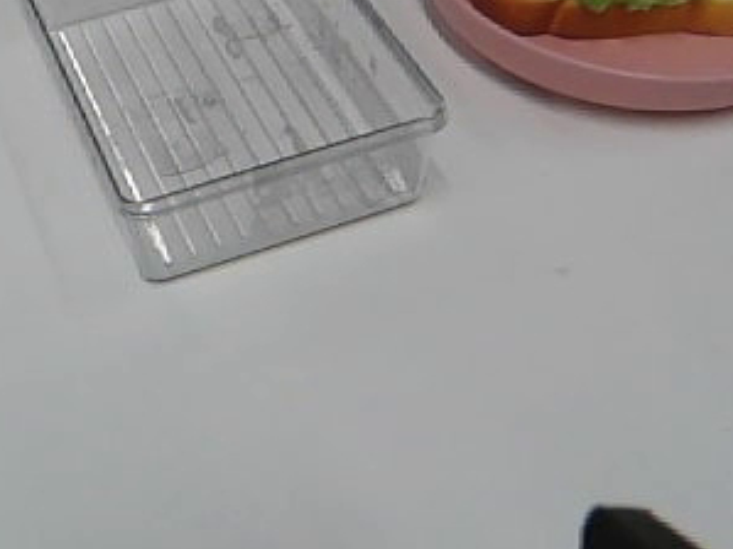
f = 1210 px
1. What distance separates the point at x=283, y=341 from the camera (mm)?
452 mm
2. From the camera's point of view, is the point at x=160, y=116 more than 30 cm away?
yes
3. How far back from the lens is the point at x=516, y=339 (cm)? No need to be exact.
46 cm
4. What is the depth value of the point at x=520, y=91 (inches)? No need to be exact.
22 in
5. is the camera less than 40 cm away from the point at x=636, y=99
no
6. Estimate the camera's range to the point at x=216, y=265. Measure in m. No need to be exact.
0.48 m
